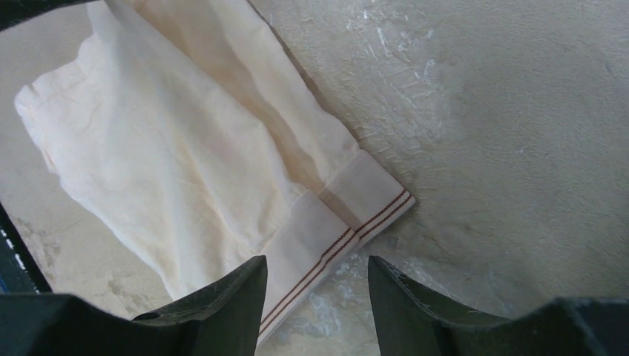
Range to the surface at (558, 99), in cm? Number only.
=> 12.1
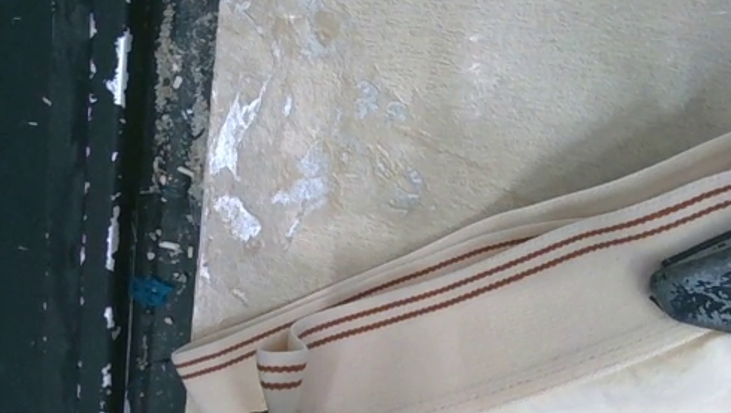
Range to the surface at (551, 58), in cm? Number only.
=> 16.2
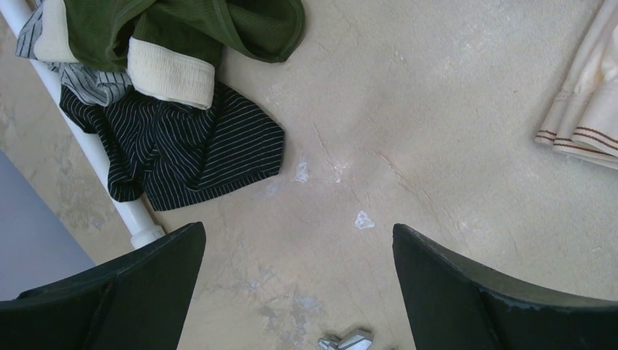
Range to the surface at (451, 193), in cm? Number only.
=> 24.6
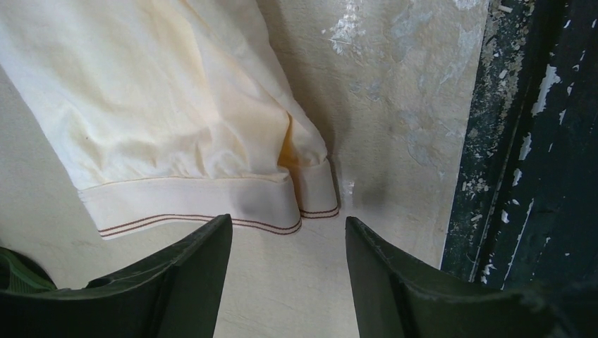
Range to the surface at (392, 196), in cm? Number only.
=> 15.2
